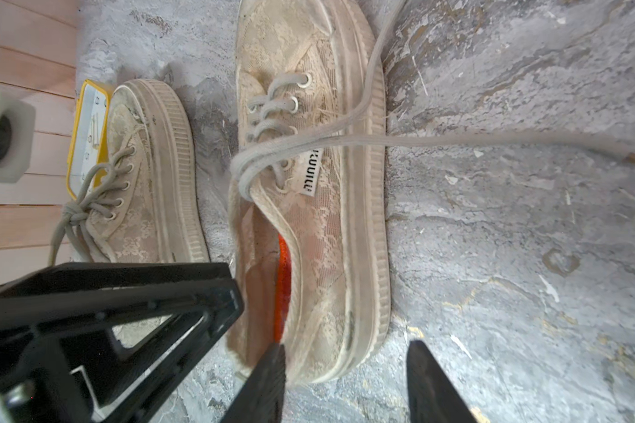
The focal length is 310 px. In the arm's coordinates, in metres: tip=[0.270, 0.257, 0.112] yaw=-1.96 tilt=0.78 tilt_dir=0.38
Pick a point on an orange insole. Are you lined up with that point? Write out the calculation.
Orange insole: at (282, 272)
Going straight down, the gripper lands at: (446, 291)
Gap right in the image ≈ -0.097 m
Gap up in the image ≈ 0.005 m
Image right, in the arm's axes = (cos(yaw), sin(yaw)) = (cos(-1.96), sin(-1.96)) = (-0.379, -0.925)
Image up, in the arm's axes = (-sin(yaw), cos(yaw)) = (0.925, -0.379)
Move = gap right × image right + gap up × image up = -0.097 × (-0.379, -0.925) + 0.005 × (0.925, -0.379) = (0.041, 0.088) m
New position = tip + move = (0.270, 0.257) + (0.041, 0.088) = (0.311, 0.345) m
Distance to move = √(0.041² + 0.088²) = 0.097 m
Lined up (within 0.02 m)? 0.097 ≥ 0.02, so no
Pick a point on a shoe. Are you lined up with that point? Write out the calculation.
Shoe: at (130, 221)
Going straight down, the gripper lands at: (446, 291)
Gap right in the image ≈ -0.252 m
Gap up in the image ≈ 0.032 m
Image right, in the arm's axes = (cos(yaw), sin(yaw)) = (cos(-1.96), sin(-1.96)) = (-0.379, -0.925)
Image up, in the arm's axes = (-sin(yaw), cos(yaw)) = (0.925, -0.379)
Move = gap right × image right + gap up × image up = -0.252 × (-0.379, -0.925) + 0.032 × (0.925, -0.379) = (0.125, 0.221) m
New position = tip + move = (0.270, 0.257) + (0.125, 0.221) = (0.395, 0.478) m
Distance to move = √(0.125² + 0.221²) = 0.254 m
Lined up (within 0.02 m)? 0.254 ≥ 0.02, so no
